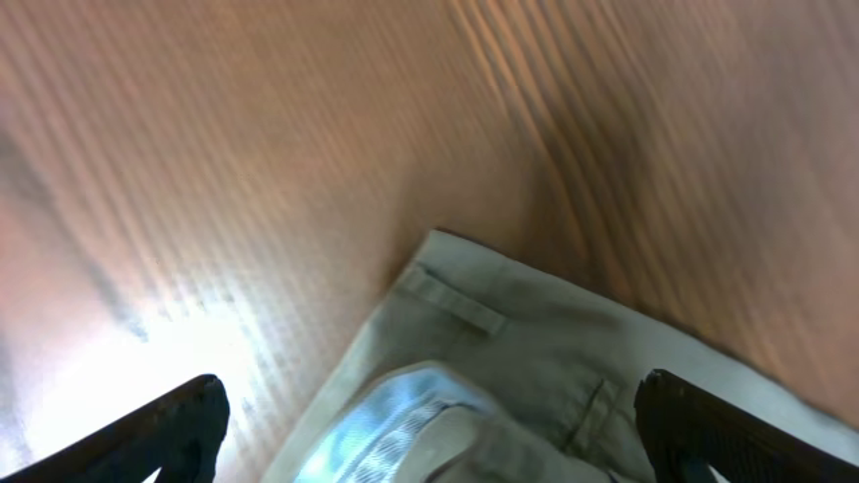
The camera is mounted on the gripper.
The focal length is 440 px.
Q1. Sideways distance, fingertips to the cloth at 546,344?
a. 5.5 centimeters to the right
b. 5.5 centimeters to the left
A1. a

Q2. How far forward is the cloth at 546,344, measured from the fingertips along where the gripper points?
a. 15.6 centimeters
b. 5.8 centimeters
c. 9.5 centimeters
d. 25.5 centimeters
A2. c

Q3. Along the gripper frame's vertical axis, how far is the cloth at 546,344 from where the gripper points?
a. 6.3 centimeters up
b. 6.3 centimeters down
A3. b

